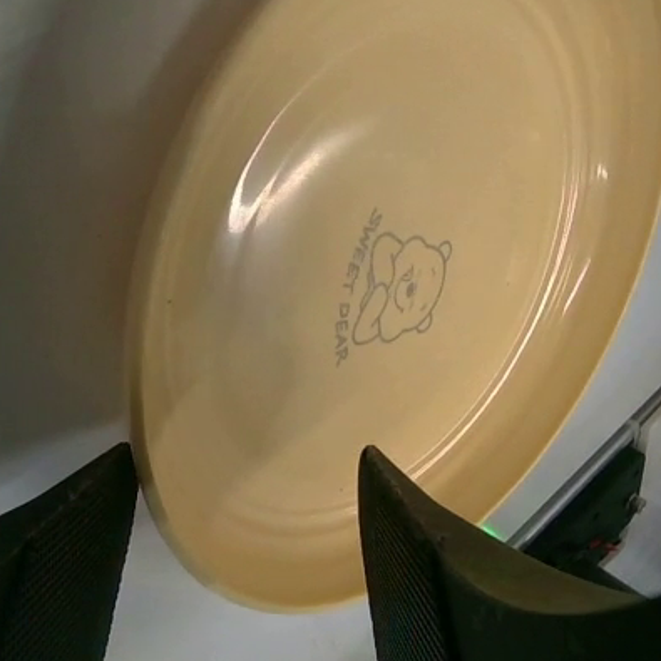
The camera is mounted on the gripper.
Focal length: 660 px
> fingers to the yellow plate located at (400, 221) how far
3 inches
